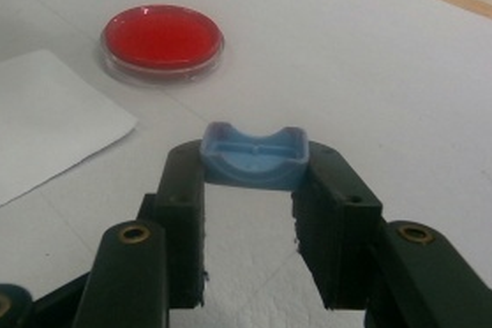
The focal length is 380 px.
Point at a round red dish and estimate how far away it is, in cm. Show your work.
Position in the image: (161, 37)
Edges: (103, 40), (221, 40)
Span in the image = 221 − 103 = 118 px
Actual span ≈ 7.4 cm
Distance = focal length × actual span ÷ span in the image = 380 × 7.4 ÷ 118 = 23.8 cm
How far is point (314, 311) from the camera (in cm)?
14.6
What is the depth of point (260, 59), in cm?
26.6
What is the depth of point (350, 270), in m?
0.073
